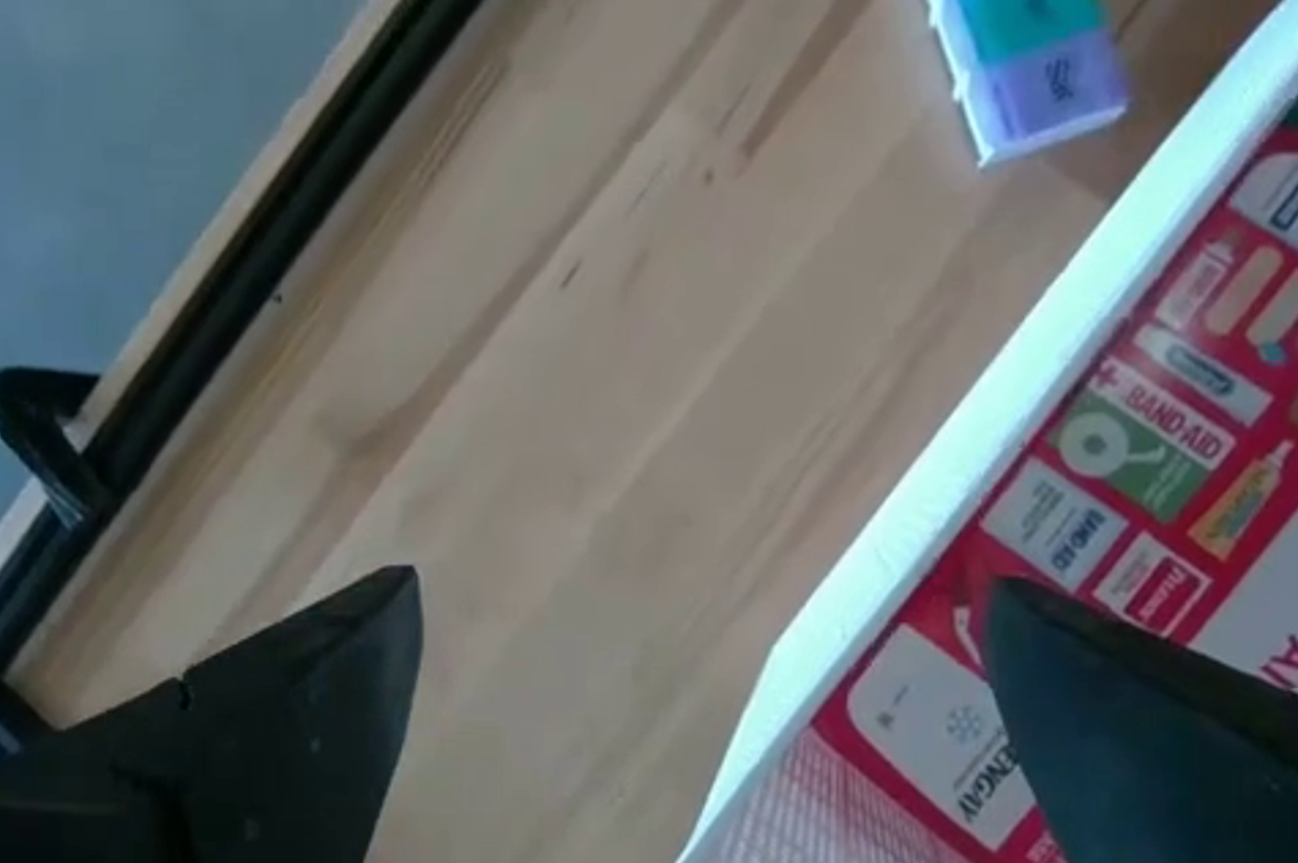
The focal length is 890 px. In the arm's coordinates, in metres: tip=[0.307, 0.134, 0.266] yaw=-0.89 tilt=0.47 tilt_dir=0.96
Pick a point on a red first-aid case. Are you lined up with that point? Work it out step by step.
Red first-aid case: at (1247, 495)
Where the gripper would land: (754, 577)
Gap right in the image ≈ 0.149 m
Gap up in the image ≈ 0.025 m
Image right, in the arm's axes = (cos(yaw), sin(yaw)) = (cos(-0.89), sin(-0.89)) = (0.629, -0.777)
Image up, in the arm's axes = (-sin(yaw), cos(yaw)) = (0.777, 0.629)
Move = gap right × image right + gap up × image up = 0.149 × (0.629, -0.777) + 0.025 × (0.777, 0.629) = (0.113, -0.100) m
Target = tip + move = (0.307, 0.134) + (0.113, -0.100) = (0.420, 0.034) m
Length of the move = √(0.113² + (-0.100)²) = 0.151 m
Lined up (within 0.02 m)? 0.151 ≥ 0.02, so no
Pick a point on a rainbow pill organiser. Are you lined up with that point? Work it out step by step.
Rainbow pill organiser: at (1042, 88)
Where the gripper would land: (754, 577)
Gap right in the image ≈ 0.115 m
Gap up in the image ≈ 0.187 m
Image right, in the arm's axes = (cos(yaw), sin(yaw)) = (cos(-0.89), sin(-0.89)) = (0.629, -0.777)
Image up, in the arm's axes = (-sin(yaw), cos(yaw)) = (0.777, 0.629)
Move = gap right × image right + gap up × image up = 0.115 × (0.629, -0.777) + 0.187 × (0.777, 0.629) = (0.218, 0.028) m
Target = tip + move = (0.307, 0.134) + (0.218, 0.028) = (0.525, 0.162) m
Length of the move = √(0.218² + 0.028²) = 0.220 m
Lined up (within 0.02 m)? 0.220 ≥ 0.02, so no
